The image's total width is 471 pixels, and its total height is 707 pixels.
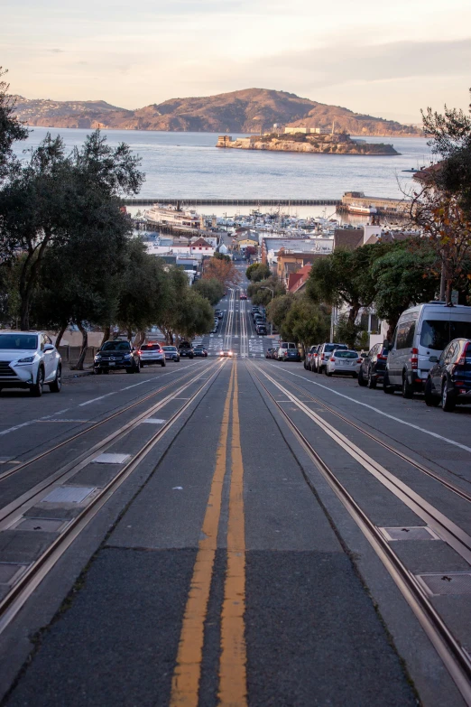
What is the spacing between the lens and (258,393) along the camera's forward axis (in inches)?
886

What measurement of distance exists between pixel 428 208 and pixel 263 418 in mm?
13659

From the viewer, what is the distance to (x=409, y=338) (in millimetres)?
22984

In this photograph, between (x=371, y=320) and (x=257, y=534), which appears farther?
(x=371, y=320)

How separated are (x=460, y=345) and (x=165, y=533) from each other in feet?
43.0

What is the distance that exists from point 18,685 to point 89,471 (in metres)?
5.40

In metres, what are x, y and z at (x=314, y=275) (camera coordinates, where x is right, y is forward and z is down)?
(5.56, 56.62, -5.47)

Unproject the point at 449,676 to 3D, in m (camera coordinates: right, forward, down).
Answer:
(1.08, 4.05, 1.63)

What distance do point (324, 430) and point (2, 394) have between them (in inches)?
414

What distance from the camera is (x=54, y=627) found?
14.9ft

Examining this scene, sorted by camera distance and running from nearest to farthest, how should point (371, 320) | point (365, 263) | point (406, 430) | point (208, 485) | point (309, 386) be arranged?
1. point (208, 485)
2. point (406, 430)
3. point (309, 386)
4. point (365, 263)
5. point (371, 320)

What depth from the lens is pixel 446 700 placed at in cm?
382

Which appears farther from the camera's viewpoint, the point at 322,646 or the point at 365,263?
the point at 365,263

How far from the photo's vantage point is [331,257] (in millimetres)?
56188

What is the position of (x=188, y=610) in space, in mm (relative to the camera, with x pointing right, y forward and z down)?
(-286, 4844, 1550)

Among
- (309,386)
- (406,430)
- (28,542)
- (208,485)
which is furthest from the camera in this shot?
(309,386)

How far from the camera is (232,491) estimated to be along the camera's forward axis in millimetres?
8305

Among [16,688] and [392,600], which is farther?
[392,600]

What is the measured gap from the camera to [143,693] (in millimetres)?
3816

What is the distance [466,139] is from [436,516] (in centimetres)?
1916

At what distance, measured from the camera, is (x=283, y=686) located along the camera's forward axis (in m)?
3.91

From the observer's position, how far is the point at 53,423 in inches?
554

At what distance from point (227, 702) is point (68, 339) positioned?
63.6m
